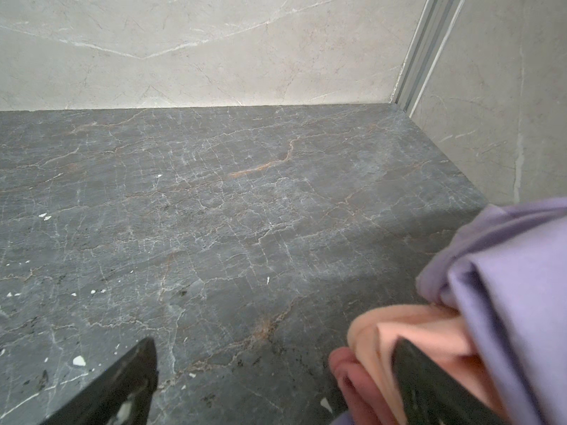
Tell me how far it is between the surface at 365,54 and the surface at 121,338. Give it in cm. About 47.9 centimeters
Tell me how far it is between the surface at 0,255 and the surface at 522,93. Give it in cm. About 55.8 centimeters
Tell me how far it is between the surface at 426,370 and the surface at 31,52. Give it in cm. About 53.9 centimeters
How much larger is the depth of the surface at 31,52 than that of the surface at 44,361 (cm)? About 17.6 centimeters
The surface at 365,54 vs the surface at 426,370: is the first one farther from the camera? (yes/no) Yes
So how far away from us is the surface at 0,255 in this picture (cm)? About 19.6 centimeters
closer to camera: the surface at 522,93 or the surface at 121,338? The surface at 121,338
